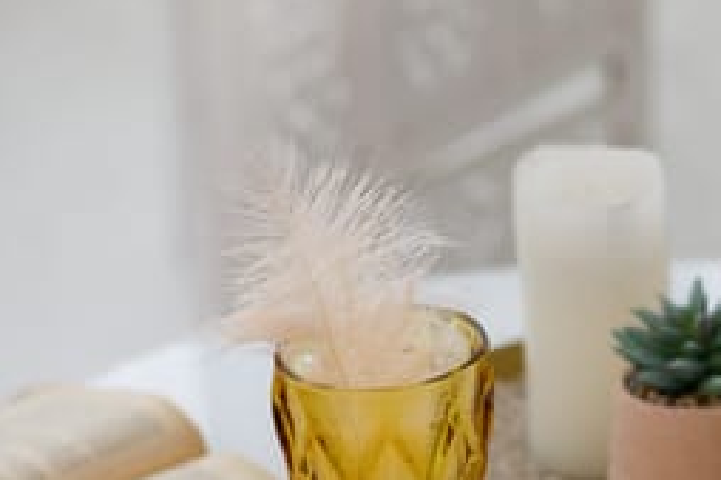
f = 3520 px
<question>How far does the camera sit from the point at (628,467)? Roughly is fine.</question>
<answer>Approximately 1.5 m.</answer>
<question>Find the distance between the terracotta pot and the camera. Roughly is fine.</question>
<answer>The depth is 1.5 m.</answer>
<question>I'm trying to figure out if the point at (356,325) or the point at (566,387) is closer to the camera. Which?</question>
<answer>I'd say the point at (356,325).</answer>
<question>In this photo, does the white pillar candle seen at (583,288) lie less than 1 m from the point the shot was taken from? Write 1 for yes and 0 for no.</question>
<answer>0</answer>
